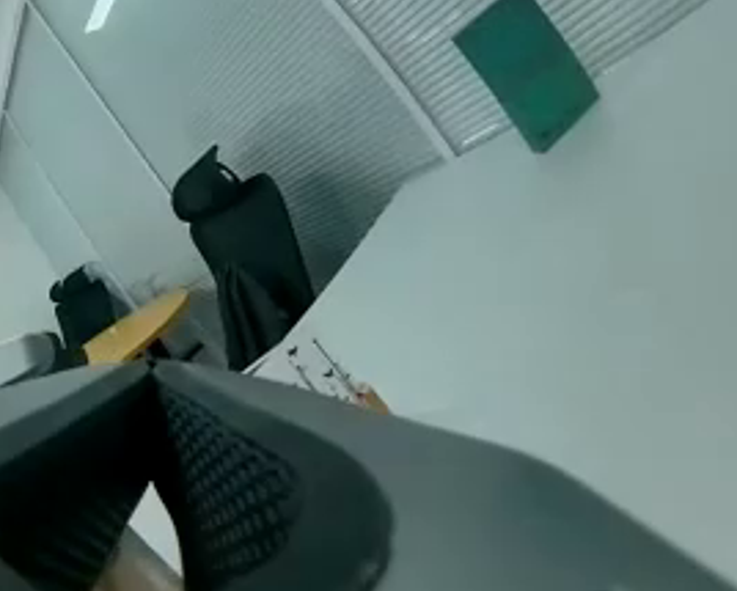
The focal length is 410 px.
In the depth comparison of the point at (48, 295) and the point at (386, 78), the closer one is the point at (386, 78).
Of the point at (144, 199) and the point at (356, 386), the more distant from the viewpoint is the point at (144, 199).
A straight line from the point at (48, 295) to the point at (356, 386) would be 3665 mm long.
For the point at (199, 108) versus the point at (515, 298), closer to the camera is the point at (515, 298).
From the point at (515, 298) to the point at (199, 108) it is 1232 mm.
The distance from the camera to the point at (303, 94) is 1123 mm.
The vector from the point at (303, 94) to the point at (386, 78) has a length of 266 mm.
